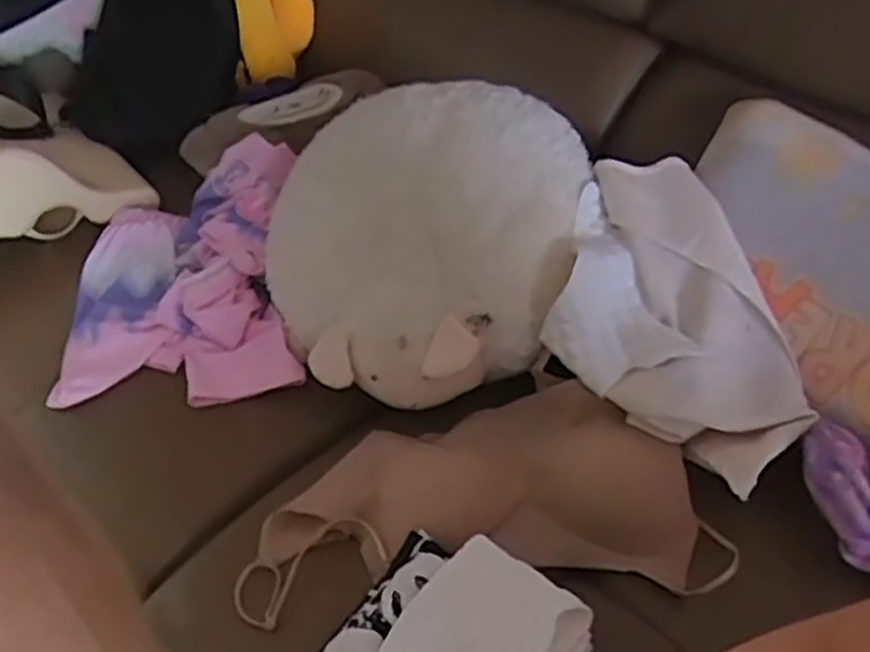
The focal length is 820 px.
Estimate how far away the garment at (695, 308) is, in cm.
72.5
